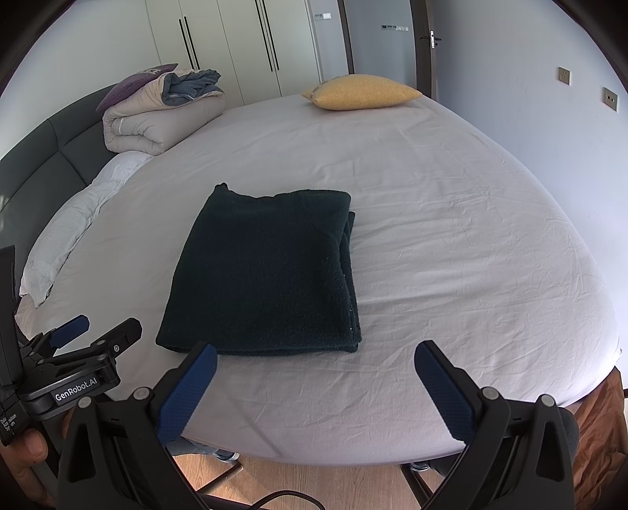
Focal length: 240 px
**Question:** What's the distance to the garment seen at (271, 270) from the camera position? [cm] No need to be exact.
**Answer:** 28 cm or so.

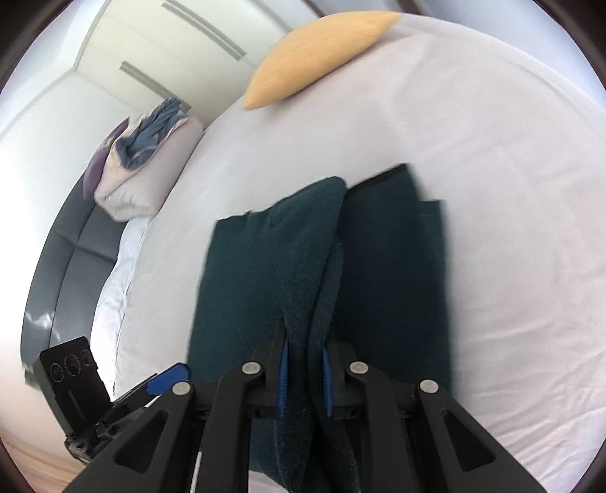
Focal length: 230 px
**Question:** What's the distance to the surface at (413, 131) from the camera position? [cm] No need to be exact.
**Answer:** 20 cm or so.

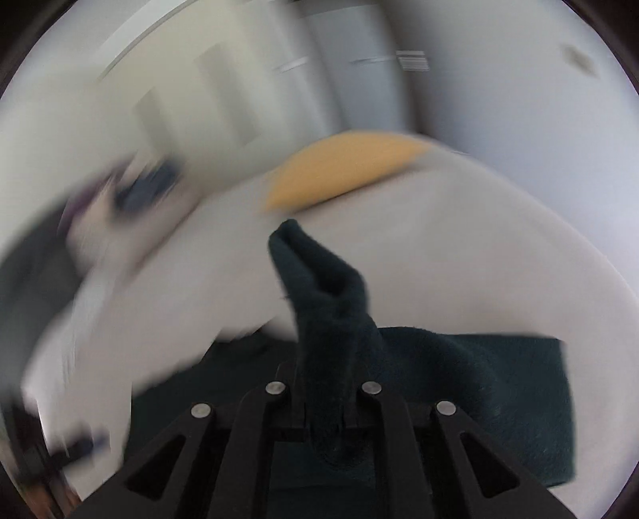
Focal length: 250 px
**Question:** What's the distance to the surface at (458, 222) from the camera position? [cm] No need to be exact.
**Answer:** 28 cm or so.

